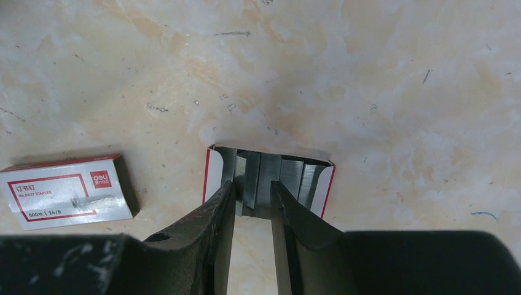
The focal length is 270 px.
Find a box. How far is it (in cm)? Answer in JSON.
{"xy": [77, 190], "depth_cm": 14.9}
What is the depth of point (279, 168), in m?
0.156
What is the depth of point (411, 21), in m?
0.132
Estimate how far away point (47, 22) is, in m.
0.130
